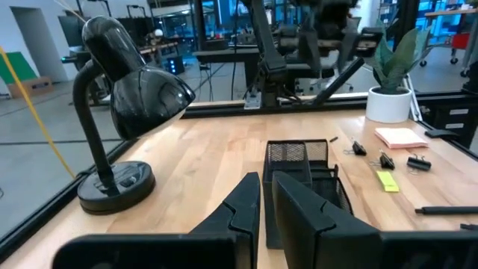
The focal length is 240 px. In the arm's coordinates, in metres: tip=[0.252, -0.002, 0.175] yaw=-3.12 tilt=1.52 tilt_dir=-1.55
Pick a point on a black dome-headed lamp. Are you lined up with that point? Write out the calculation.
Black dome-headed lamp: pixel (153, 96)
Going straight down, the gripper lands: below the picture
Offset right in the picture ~ -0.135 m
Offset up in the picture ~ 0.241 m
Picture right, in the arm's axes = (cos(yaw), sin(yaw)) = (cos(-3.12), sin(-3.12)) = (-1.000, -0.022)
Picture up, in the arm's axes = (-sin(yaw), cos(yaw)) = (0.022, -1.000)
Move = offset right * picture right + offset up * picture up = -0.135 * (-1.000, -0.022) + 0.241 * (0.022, -1.000) = (0.140, -0.238) m
Goal = tip + move = (0.252, -0.002) + (0.140, -0.238) = (0.392, -0.240) m
Distance to move = sqrt(0.140**2 + (-0.238)**2) = 0.276 m
Lined up (within 0.02 m)? 0.276 >= 0.02, so no
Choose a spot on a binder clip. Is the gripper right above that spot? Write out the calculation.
Binder clip: pixel (419, 164)
Going straight down, the gripper lands: below the picture
Offset right in the picture ~ 0.289 m
Offset up in the picture ~ 0.277 m
Picture right, in the arm's axes = (cos(yaw), sin(yaw)) = (cos(-3.12), sin(-3.12)) = (-1.000, -0.022)
Picture up, in the arm's axes = (-sin(yaw), cos(yaw)) = (0.022, -1.000)
Move = offset right * picture right + offset up * picture up = 0.289 * (-1.000, -0.022) + 0.277 * (0.022, -1.000) = (-0.283, -0.283) m
Goal = tip + move = (0.252, -0.002) + (-0.283, -0.283) = (-0.031, -0.285) m
Distance to move = sqrt((-0.283)**2 + (-0.283)**2) = 0.400 m
Lined up (within 0.02 m)? 0.400 >= 0.02, so no
